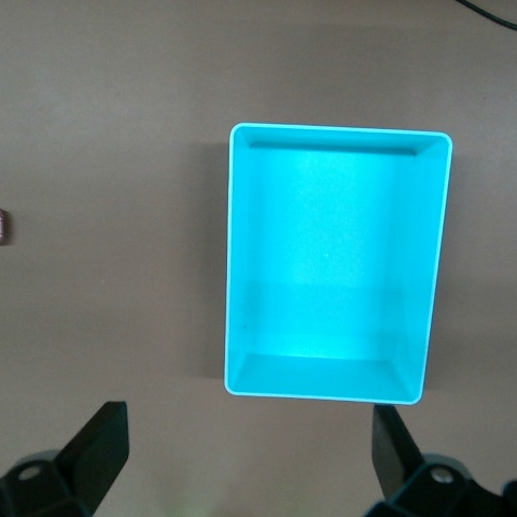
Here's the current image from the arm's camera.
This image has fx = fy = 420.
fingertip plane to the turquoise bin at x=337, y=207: 39.9 centimetres
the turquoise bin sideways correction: Right by 8.8 centimetres
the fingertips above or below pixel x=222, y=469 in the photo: Above
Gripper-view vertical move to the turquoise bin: Up
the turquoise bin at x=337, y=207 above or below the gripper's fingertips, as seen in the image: Above
